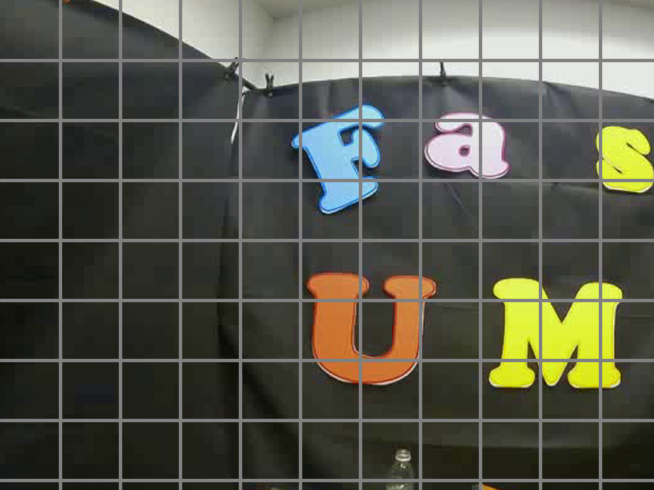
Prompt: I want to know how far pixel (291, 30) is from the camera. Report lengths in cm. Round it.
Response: 135 cm

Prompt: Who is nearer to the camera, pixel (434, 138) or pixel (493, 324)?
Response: pixel (493, 324)

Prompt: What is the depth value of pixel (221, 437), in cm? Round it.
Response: 86 cm

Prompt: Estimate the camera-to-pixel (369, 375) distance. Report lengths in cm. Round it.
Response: 84 cm

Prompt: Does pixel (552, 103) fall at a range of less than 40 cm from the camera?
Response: no

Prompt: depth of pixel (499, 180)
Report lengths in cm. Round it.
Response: 90 cm

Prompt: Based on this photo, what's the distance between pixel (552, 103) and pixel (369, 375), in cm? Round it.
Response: 96 cm

